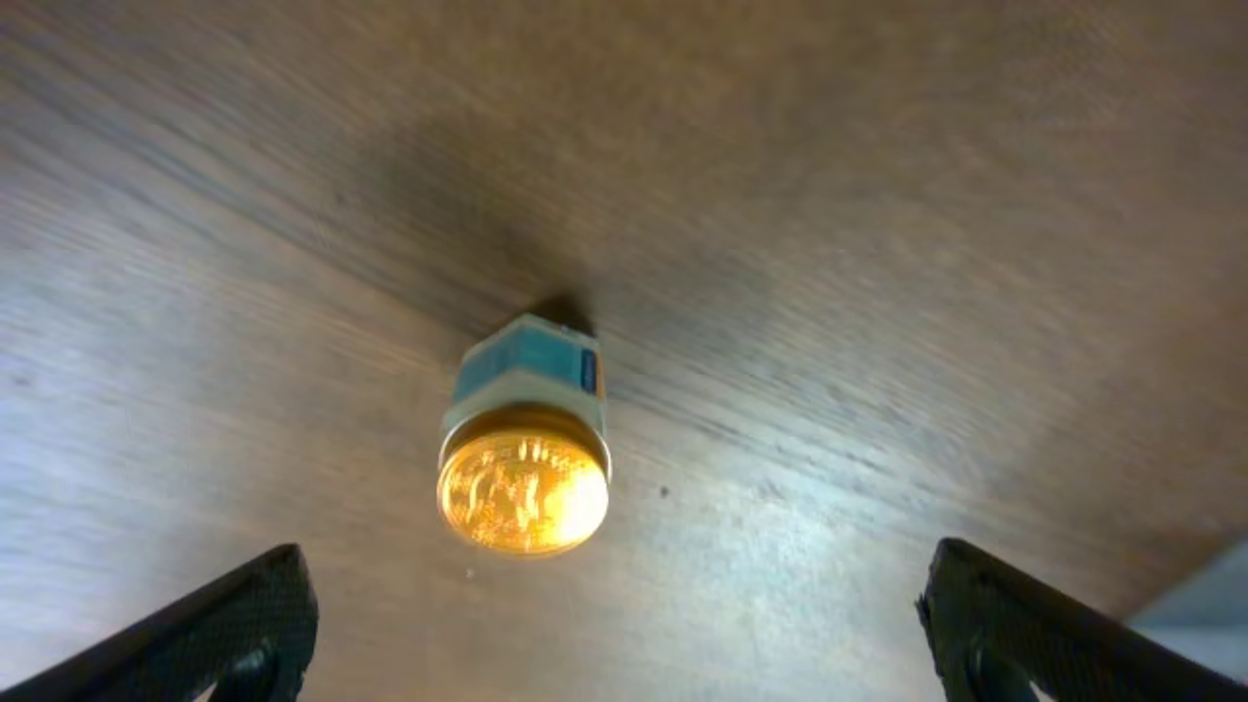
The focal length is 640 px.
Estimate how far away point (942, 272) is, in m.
0.181
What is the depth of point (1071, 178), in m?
0.168
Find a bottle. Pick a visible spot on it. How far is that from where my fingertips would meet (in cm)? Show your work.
Where the fingertips would meet: at (619, 576), depth ~ 9.5 cm
Bottle: at (527, 459), depth ~ 14.4 cm
Ahead = object depth - fingertip depth = 14.4 - 9.5 = 4.9 cm
Right of the fingertips ~ -2.1 cm
Down from the fingertips ~ -1.0 cm
Total distance = sqrt(ahead**2 + right**2 + down**2) = sqrt(4.9**2 + (-2.1)**2 + (-1.0)**2) = 5.4 cm
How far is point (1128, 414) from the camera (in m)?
0.211
